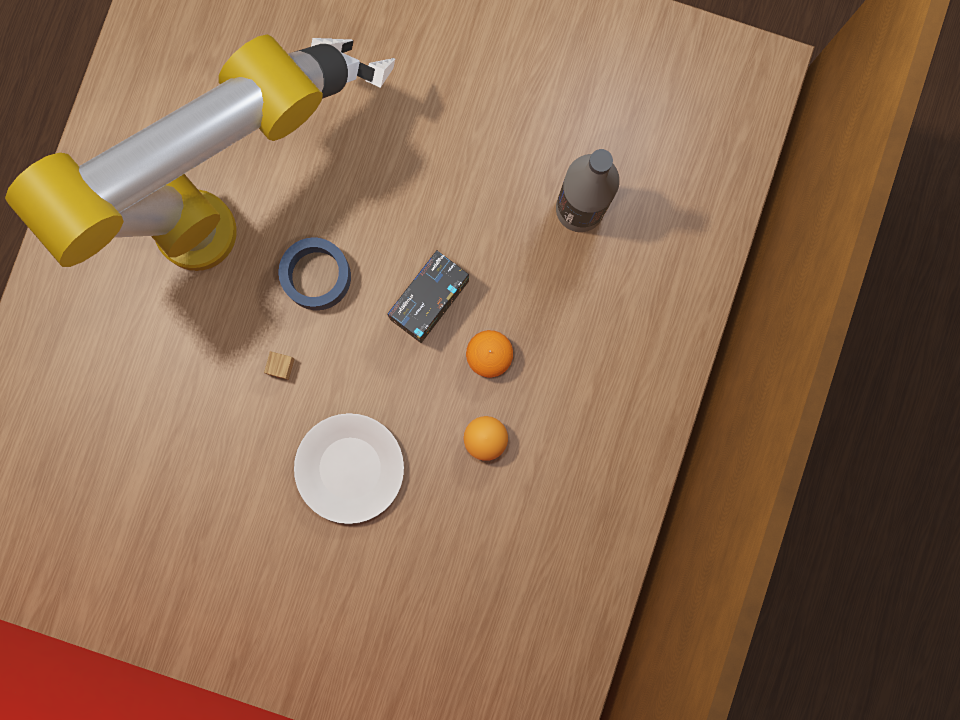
**Question:** Find the depth of the surface at column 679, row 351. Tell me briefly.
**Answer:** Roughly 6.2 ft.

**Question:** camera to the plate at column 348, row 468 distance pls
Tell me briefly.
**Answer:** 6.2 ft.

**Question:** What distance separates the bottle at column 587, row 191 from the camera? Tell me briefly.
**Answer:** 5.6 ft, roughly.

**Question:** Depth of the ball at column 485, row 438 from the viewer? Tell me briefly.
**Answer:** I'd say 6.0 ft.

